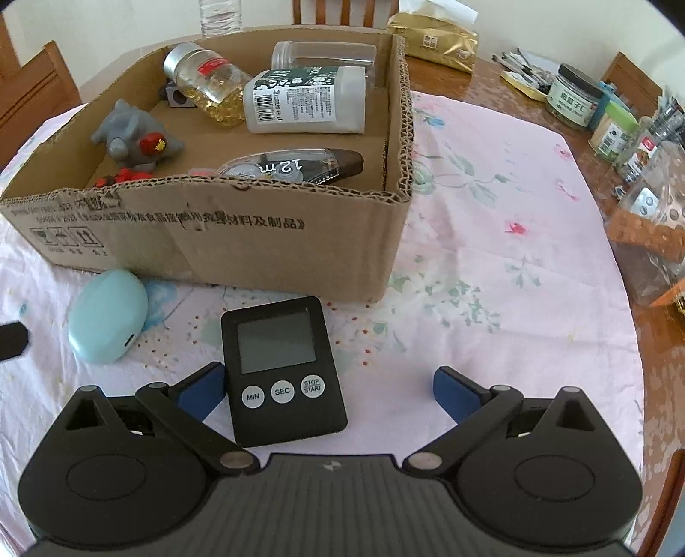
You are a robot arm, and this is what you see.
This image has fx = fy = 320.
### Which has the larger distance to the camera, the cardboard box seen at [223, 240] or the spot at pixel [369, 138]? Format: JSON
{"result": "spot at pixel [369, 138]"}

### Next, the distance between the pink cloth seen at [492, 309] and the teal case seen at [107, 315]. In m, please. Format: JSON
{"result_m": 0.214}

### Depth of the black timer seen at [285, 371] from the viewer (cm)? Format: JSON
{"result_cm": 14.2}

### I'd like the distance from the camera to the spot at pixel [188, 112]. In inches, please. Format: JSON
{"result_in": 9.5}

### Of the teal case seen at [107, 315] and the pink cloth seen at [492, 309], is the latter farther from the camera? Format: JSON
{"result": true}

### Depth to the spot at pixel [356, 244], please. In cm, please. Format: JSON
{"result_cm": 11.8}

